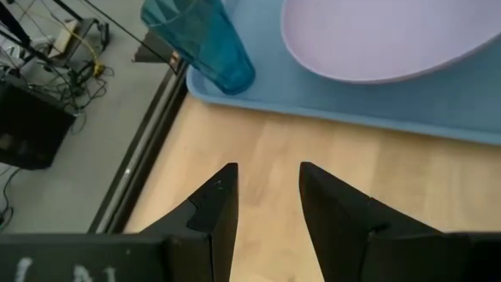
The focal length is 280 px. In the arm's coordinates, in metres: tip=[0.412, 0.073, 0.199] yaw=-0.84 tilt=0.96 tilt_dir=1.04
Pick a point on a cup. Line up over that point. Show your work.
Cup: pixel (200, 29)
Going straight down, the gripper lands at: (340, 249)
Gap right in the image ≈ -0.092 m
Gap up in the image ≈ 0.213 m
Image right, in the arm's axes = (cos(yaw), sin(yaw)) = (cos(-0.84), sin(-0.84)) = (0.667, -0.745)
Image up, in the arm's axes = (-sin(yaw), cos(yaw)) = (0.745, 0.667)
Move = gap right × image right + gap up × image up = -0.092 × (0.667, -0.745) + 0.213 × (0.745, 0.667) = (0.097, 0.211) m
New position = tip + move = (0.412, 0.073) + (0.097, 0.211) = (0.509, 0.284) m
Distance to move = √(0.097² + 0.211²) = 0.232 m
Lined up before the move (within 0.02 m)? 0.232 ≥ 0.02, so no
